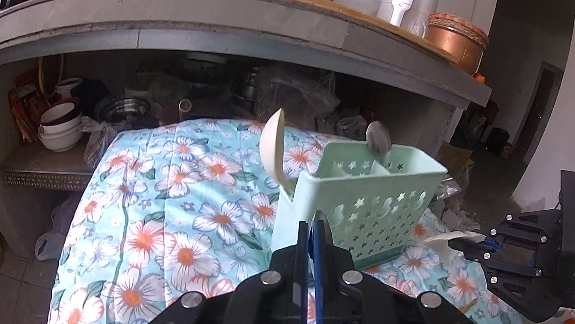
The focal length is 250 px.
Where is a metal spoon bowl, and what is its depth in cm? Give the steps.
Position in the image: (377, 141)
Edges: (367, 128), (389, 151)
Apparent span = √((389 - 367)² + (151 - 128)²) = 32 px
Physical span ≈ 3.7 cm
Depth = focal length · physical span / apparent span = 250 · 3.7 / 32 = 28.9 cm
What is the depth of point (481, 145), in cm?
372.4
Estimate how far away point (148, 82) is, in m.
0.661
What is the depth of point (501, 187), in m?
2.253
